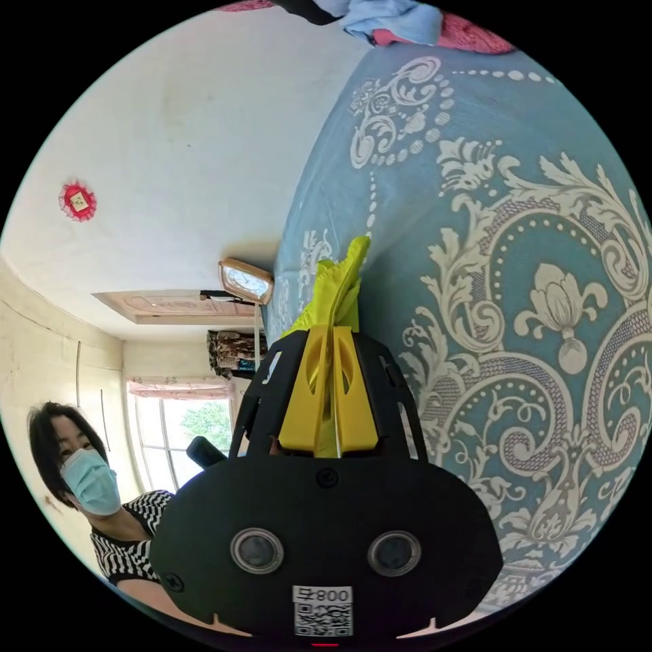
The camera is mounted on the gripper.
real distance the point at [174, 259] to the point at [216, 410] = 287.7 cm.
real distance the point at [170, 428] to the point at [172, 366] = 118.8 cm.
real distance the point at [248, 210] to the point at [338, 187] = 55.3 cm.
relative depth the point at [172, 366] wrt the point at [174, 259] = 171.5 cm.
